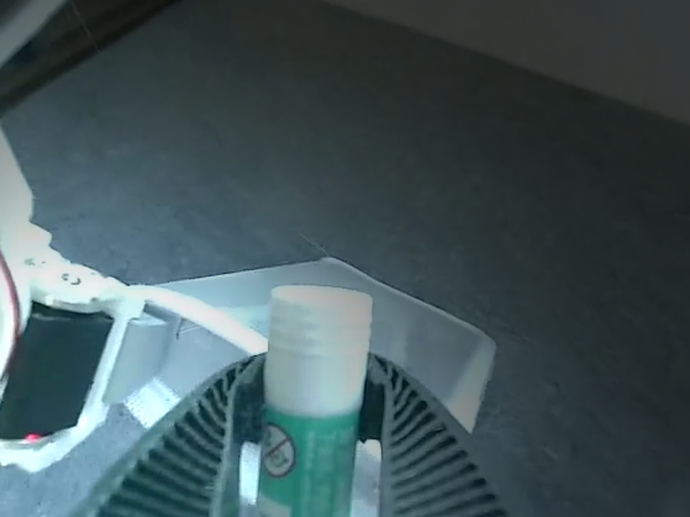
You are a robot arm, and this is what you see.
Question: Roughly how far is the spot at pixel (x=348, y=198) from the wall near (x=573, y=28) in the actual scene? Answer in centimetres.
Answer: Looks like 23.1 cm.

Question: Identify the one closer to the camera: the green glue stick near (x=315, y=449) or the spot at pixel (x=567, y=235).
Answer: The nearer one is the green glue stick near (x=315, y=449).

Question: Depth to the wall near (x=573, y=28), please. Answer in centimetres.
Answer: Close to 46.0 cm.

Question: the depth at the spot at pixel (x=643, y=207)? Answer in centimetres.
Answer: Estimated at 40.2 cm.

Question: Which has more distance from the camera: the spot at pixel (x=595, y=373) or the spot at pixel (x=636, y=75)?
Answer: The spot at pixel (x=636, y=75) is more distant.

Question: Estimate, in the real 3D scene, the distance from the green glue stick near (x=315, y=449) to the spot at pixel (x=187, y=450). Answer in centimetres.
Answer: Looks like 3.1 cm.

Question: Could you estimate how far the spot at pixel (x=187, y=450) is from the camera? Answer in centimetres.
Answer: Close to 9.7 cm.

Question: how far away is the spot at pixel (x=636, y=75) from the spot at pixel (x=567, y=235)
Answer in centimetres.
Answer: 16.1 cm or so.

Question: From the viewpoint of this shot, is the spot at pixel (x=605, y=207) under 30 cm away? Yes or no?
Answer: No

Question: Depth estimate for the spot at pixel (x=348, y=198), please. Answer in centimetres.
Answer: Approximately 45.0 cm.

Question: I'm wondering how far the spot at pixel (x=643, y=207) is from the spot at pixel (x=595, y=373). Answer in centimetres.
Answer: Close to 14.0 cm.

